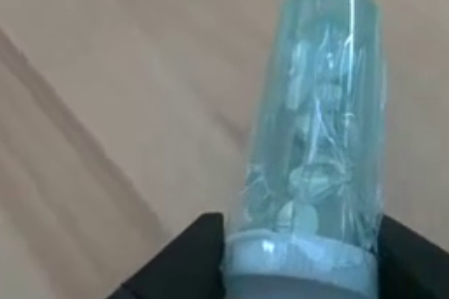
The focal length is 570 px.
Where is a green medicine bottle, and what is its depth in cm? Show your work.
Location: (318, 121)
Endpoints: (249, 149), (380, 154)
Size in pixels = √((380 − 249)² + (154 − 149)²) = 131 px
True size ≈ 2.5 cm
Distance = focal length × true size ÷ size in pixels = 570 × 2.5 ÷ 131 = 10.9 cm
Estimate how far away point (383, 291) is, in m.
0.093
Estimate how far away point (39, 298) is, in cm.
11.4
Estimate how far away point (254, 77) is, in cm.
13.6
